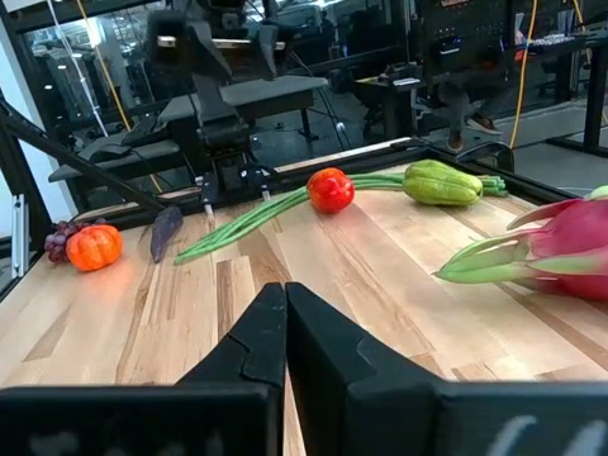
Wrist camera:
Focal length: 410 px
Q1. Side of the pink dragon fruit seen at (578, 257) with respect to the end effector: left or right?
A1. right

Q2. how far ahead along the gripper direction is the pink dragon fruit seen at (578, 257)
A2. 18.4 cm

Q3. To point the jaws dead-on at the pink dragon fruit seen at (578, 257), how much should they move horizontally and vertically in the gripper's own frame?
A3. right: 23.7 cm, down: 7.3 cm

